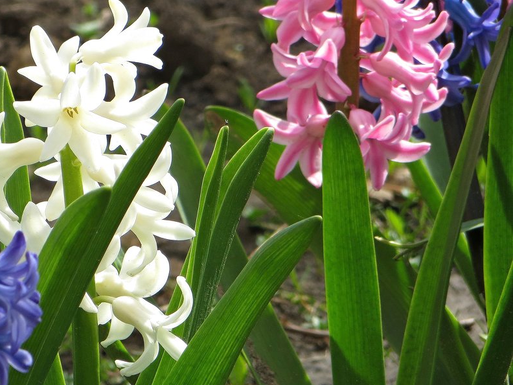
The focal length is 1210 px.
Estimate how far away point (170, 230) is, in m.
0.42
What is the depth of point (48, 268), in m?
0.40
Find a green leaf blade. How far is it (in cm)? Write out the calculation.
Location: (12, 137)
Endpoints: (1, 67), (22, 214)
Span in the image = √((22 − 1)² + (214 − 67)²) = 148 px
Actual span ≈ 6.1 cm
Depth = focal length × actual span / span in the image = 1210 × 6.1 / 148 = 49.9 cm
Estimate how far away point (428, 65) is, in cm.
54.7
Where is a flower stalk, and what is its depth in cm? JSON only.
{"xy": [350, 32], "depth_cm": 55.5}
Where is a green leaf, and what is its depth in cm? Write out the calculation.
Location: (205, 226)
Endpoints: (188, 336), (221, 129)
Span in the image = √((221 − 188)² + (336 − 129)²) = 210 px
Actual span ≈ 8.0 cm
Depth = focal length × actual span / span in the image = 1210 × 8.0 / 210 = 46.1 cm
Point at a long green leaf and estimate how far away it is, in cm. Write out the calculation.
Location: (228, 221)
Endpoints: (188, 337), (261, 129)
Span in the image = √((261 − 188)² + (337 − 129)²) = 220 px
Actual span ≈ 8.4 cm
Depth = focal length × actual span / span in the image = 1210 × 8.4 / 220 = 46.2 cm
